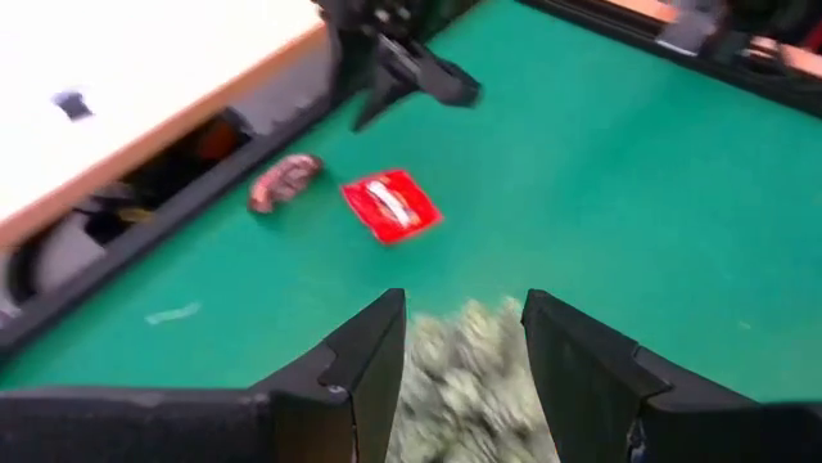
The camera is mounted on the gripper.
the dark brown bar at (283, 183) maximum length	0.085 m
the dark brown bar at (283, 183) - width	0.034 m
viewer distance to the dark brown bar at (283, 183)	0.412 m
